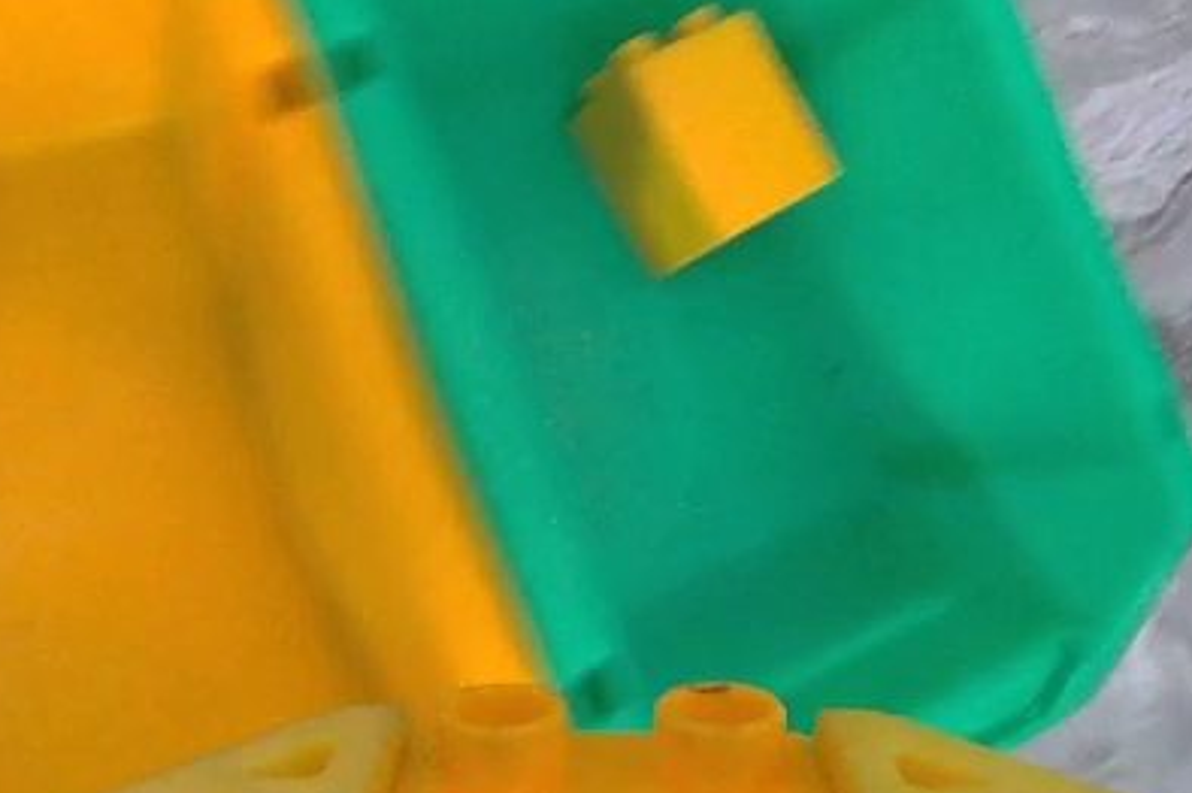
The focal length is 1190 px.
How wide is the yellow cube at column 697, row 134 from the gripper's point of view?
A) 4.0 inches B) 1.7 inches C) 1.1 inches D) 2.6 inches
B) 1.7 inches
